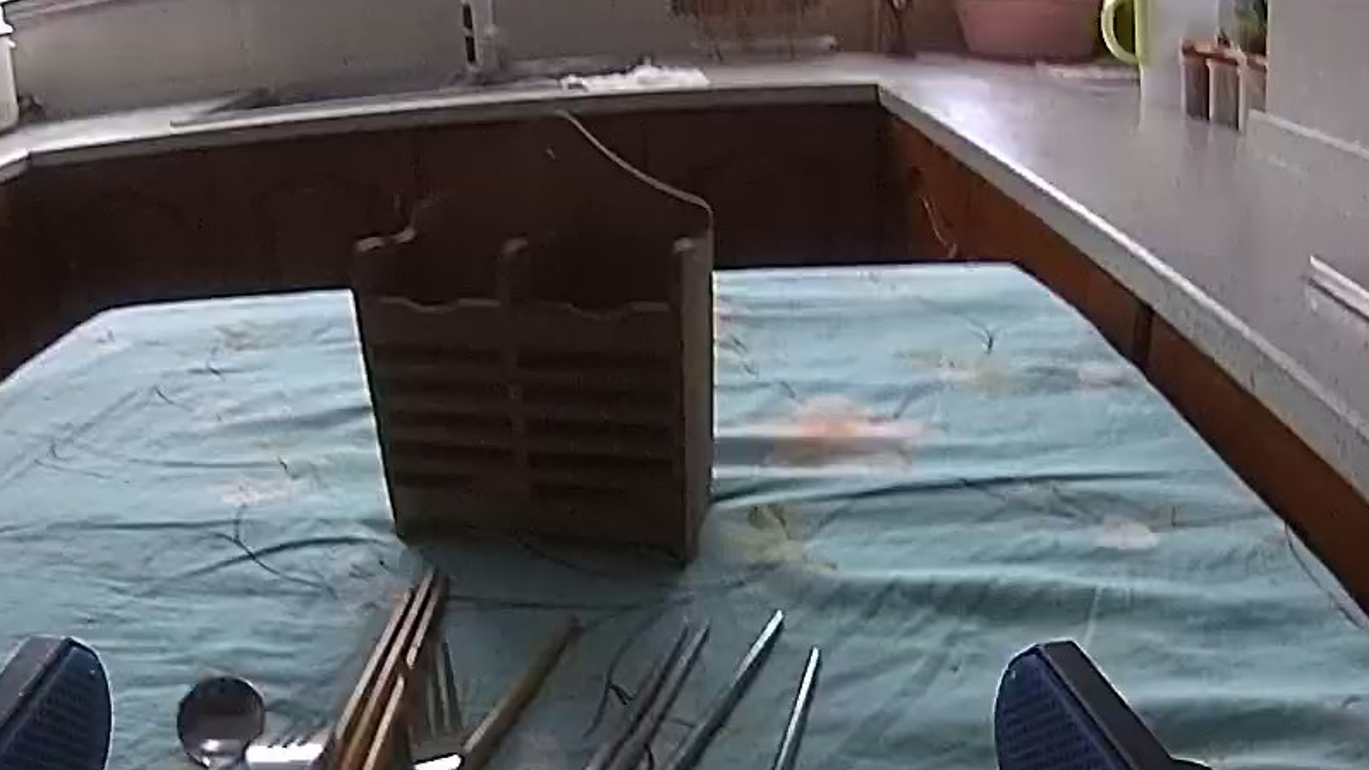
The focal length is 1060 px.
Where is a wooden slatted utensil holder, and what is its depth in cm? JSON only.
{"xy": [531, 332], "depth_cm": 41.1}
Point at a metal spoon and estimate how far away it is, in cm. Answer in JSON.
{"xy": [217, 721], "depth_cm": 34.3}
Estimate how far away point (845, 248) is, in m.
1.46
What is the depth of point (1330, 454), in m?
0.38
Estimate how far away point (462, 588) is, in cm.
41.9
